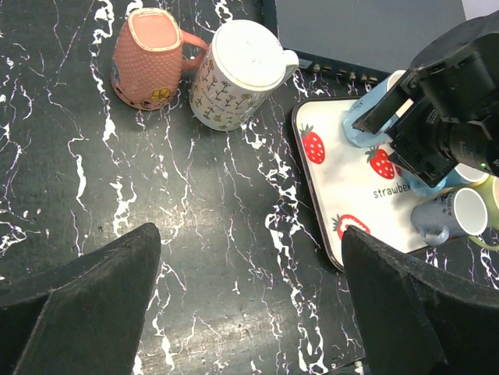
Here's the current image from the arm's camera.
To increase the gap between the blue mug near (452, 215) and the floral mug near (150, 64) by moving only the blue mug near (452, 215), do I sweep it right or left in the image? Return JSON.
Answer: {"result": "right"}
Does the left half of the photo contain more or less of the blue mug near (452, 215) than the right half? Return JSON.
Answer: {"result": "less"}
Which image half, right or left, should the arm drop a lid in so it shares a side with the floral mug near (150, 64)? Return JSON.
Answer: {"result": "left"}
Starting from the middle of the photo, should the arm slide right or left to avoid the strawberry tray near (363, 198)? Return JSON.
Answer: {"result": "left"}
